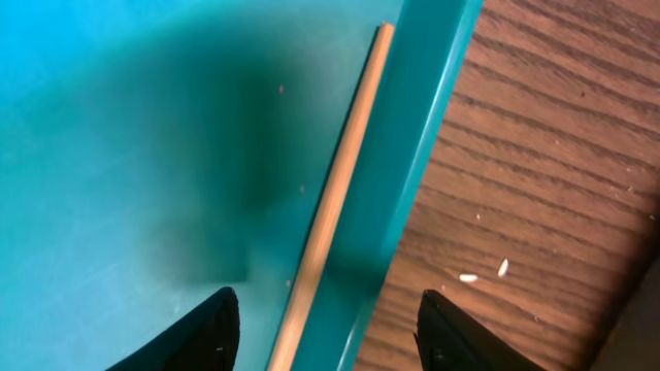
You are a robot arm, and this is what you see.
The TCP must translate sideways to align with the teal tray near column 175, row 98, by 0.04 m to the left.
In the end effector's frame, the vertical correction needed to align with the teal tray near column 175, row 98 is 0.05 m up.
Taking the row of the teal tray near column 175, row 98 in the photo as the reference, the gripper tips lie below it.
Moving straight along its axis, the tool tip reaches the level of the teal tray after 0.02 m.
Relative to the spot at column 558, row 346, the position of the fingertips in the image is higher.
